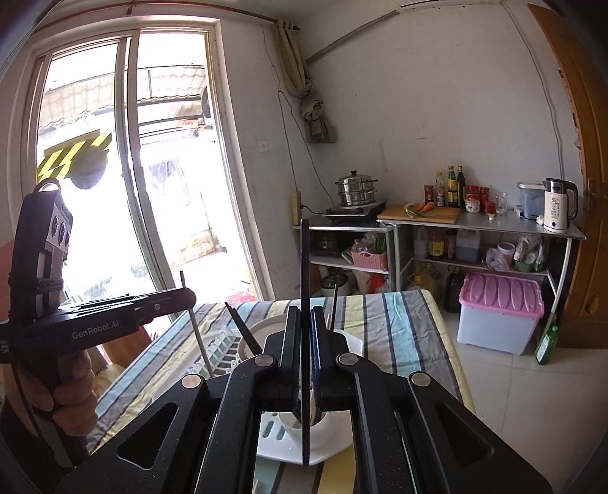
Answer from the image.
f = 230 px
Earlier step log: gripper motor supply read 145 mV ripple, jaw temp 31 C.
> Now find how far the point at x=305, y=266 is from the cup at x=291, y=424.
Approximately 0.240 m
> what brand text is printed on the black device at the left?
GenRobot.AI
> Does the cup at x=291, y=424 appear deeper in the image than the surface at x=394, y=183? Answer yes or no.
No
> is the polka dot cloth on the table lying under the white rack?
The cloth under the white rack is striped, not polka dot.
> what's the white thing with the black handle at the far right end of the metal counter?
an electric kettle
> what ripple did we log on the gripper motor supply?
The logged ripple was 145 mV.
